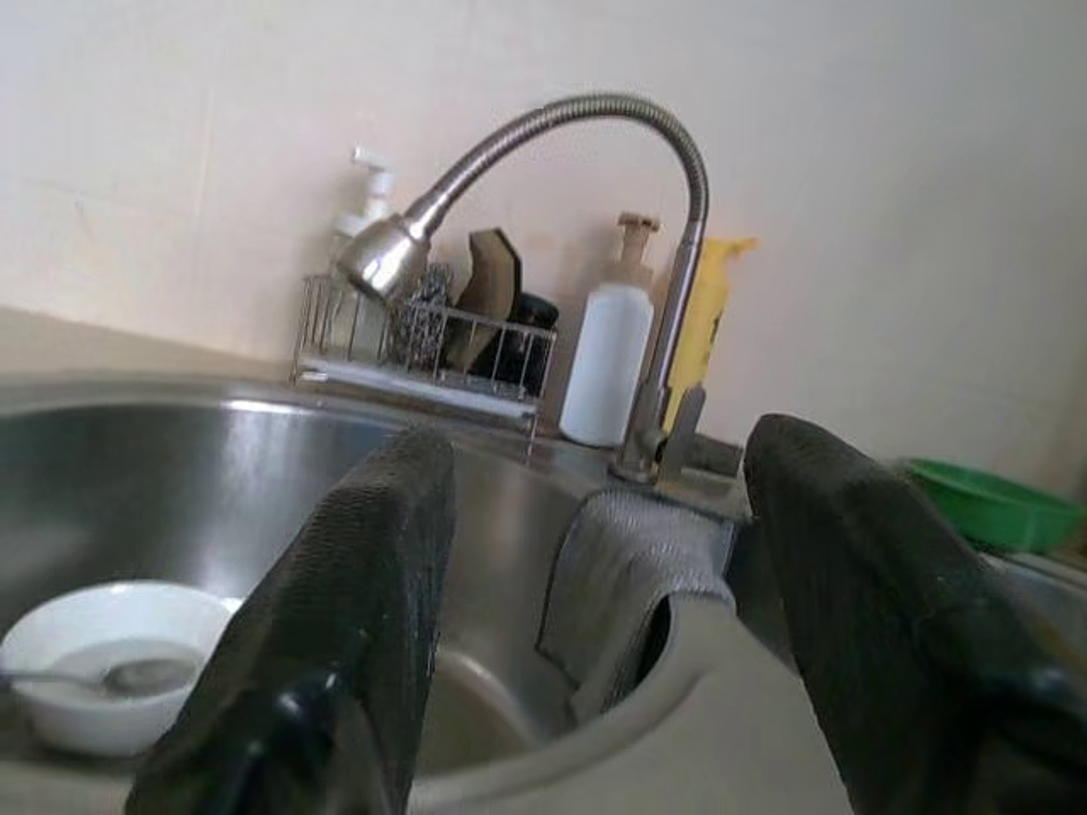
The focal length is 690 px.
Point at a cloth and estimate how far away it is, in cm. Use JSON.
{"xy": [625, 586], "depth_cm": 38.2}
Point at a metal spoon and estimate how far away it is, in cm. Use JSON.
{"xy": [102, 680], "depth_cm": 39.5}
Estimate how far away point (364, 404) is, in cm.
53.2
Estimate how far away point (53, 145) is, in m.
0.563
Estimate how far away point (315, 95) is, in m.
0.571
